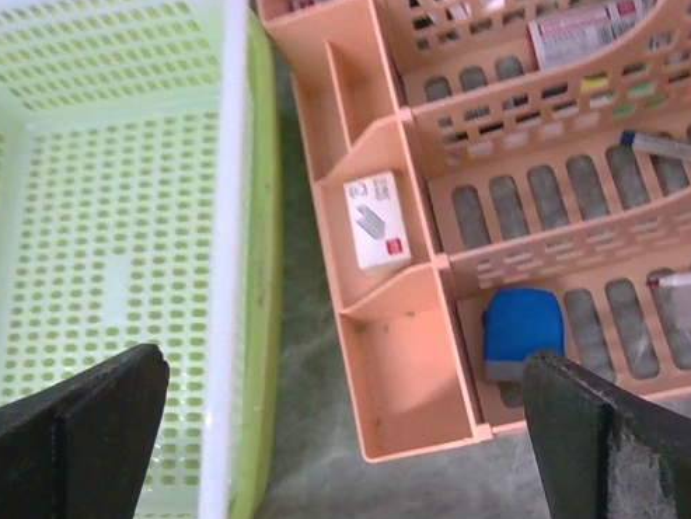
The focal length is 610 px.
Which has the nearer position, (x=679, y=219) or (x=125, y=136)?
(x=679, y=219)

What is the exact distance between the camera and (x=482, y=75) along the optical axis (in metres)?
0.403

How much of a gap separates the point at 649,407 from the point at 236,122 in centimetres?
25.8

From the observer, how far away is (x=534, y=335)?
0.326 m

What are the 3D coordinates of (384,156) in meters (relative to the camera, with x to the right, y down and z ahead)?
(0.022, -0.057, 0.344)

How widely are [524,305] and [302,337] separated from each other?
0.463ft

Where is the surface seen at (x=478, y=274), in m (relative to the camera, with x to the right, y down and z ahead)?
(0.070, 0.008, 0.319)

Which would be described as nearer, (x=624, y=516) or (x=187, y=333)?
(x=624, y=516)

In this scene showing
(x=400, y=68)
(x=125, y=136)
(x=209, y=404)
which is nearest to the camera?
(x=209, y=404)

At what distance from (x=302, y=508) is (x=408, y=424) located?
83mm

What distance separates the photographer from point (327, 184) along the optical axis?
14.33 inches

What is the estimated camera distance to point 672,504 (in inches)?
2.91

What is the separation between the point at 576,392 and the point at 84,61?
16.41 inches

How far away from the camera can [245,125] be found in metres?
0.316

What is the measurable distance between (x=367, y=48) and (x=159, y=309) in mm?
214

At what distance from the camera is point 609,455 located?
9.4 cm

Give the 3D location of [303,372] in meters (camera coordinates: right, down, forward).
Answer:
(-0.026, 0.071, 0.382)

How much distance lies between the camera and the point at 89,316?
42.1cm

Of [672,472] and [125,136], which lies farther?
[125,136]

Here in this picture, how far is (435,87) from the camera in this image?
41.2 centimetres

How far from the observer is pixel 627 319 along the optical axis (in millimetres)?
340

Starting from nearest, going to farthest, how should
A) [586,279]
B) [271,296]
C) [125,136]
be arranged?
[271,296]
[586,279]
[125,136]

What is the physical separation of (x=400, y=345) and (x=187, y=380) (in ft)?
0.454
